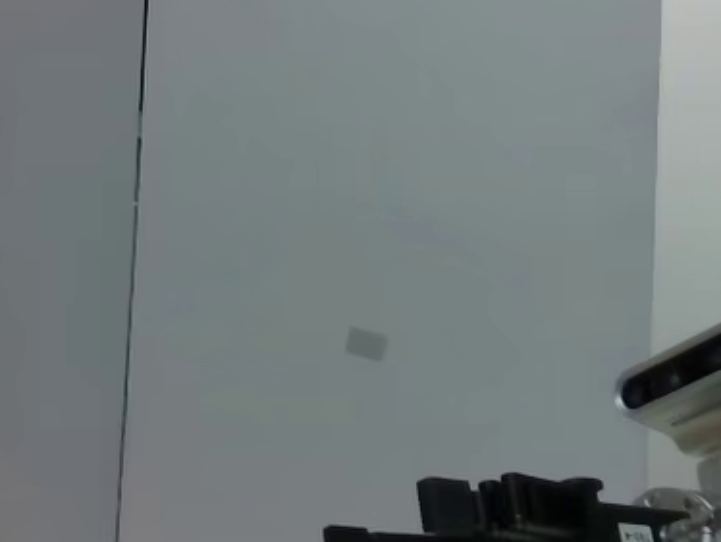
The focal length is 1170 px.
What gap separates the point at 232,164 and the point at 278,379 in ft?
0.568

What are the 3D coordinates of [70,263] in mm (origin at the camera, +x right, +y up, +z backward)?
(-213, 6, -852)

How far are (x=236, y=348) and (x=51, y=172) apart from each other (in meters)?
0.200

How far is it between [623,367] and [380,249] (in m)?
0.193

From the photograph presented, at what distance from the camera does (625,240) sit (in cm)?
84.4

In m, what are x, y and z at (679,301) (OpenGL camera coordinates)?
(0.658, -0.064, -2.503)

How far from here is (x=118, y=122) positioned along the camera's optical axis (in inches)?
36.06

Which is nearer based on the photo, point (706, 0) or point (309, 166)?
point (309, 166)

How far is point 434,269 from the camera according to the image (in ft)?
2.875

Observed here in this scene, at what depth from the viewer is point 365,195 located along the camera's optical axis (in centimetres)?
89.3

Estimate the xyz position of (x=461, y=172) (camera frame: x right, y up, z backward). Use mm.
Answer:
(74, 73, -876)

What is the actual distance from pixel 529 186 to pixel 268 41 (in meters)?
0.235

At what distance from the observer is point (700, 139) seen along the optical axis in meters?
2.524

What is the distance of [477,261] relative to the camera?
0.869 m

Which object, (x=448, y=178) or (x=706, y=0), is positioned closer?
(x=448, y=178)

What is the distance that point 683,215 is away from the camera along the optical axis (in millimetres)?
2510

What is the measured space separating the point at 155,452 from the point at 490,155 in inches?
13.74

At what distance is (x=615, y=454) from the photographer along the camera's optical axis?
836 mm

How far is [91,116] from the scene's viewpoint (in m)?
0.873

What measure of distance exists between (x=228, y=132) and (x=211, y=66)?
0.183ft

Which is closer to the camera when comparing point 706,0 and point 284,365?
point 284,365
